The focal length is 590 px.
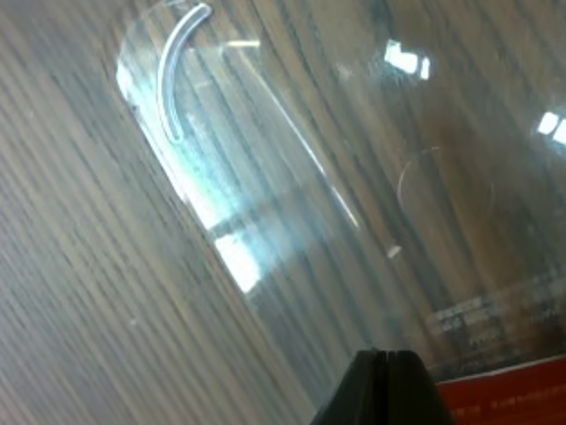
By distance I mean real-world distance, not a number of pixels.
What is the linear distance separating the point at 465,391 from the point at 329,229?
0.152 feet

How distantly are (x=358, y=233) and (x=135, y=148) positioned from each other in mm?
56

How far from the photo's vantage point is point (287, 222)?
0.455ft

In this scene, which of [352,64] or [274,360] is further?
[274,360]

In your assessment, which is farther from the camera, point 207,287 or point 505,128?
point 207,287

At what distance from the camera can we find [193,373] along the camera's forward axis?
160 millimetres

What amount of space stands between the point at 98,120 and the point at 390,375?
95mm

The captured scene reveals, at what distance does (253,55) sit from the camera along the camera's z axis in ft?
0.420

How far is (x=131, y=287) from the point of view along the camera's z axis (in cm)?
15.6

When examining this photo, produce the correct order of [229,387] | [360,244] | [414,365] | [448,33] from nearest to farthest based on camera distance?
[414,365] < [448,33] < [360,244] < [229,387]

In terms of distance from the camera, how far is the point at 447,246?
13.0 cm

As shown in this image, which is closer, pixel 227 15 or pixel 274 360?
pixel 227 15

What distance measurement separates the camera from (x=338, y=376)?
149mm

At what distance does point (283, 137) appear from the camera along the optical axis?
13.2 cm

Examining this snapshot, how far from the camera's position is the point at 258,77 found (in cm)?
12.9

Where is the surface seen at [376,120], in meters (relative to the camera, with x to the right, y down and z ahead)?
(0.020, -0.020, 0.125)

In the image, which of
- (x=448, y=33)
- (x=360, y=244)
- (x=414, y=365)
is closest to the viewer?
(x=414, y=365)

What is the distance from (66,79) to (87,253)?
43 mm

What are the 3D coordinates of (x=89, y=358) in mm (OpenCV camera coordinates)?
(-50, 38, 167)

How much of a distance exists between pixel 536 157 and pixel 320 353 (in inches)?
2.77

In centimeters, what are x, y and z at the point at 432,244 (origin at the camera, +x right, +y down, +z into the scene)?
(3.4, 0.7, 13.1)

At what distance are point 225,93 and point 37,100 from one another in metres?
0.046

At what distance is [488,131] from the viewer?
119 millimetres
